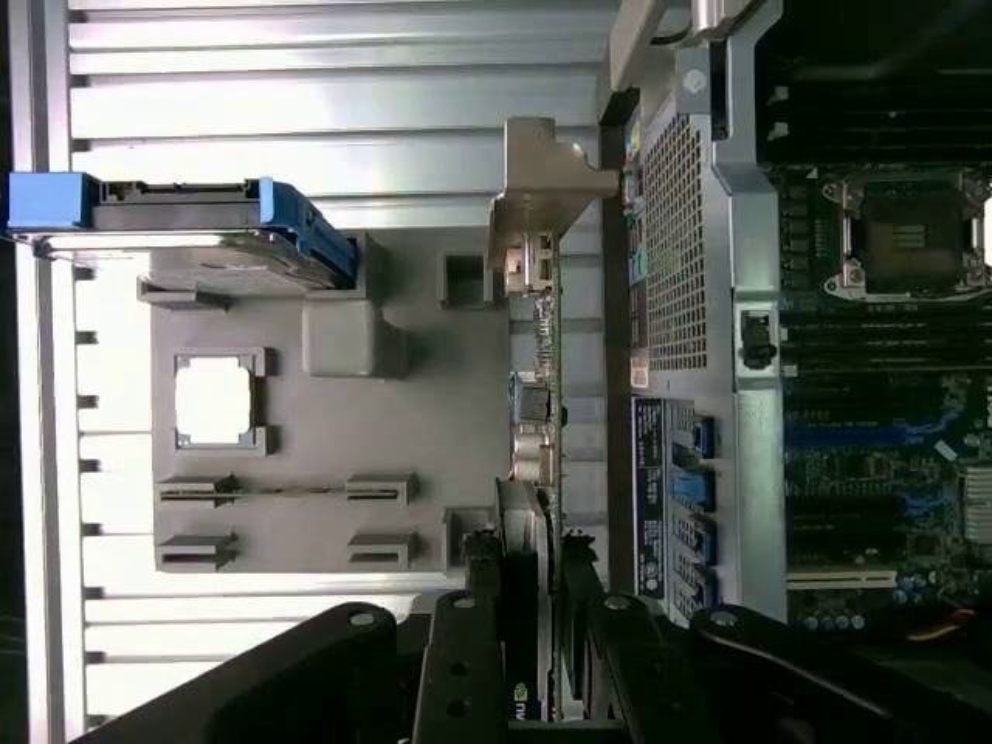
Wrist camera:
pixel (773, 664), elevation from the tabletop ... 27.3 cm
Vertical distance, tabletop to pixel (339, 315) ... 14.0 cm
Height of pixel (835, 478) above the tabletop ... 0.0 cm
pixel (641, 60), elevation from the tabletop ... 7.5 cm
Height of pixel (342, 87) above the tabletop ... 0.0 cm
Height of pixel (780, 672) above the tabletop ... 27.4 cm
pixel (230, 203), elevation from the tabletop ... 15.1 cm
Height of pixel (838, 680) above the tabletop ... 28.0 cm
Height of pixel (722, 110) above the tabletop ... 13.9 cm
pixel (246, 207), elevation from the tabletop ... 15.1 cm
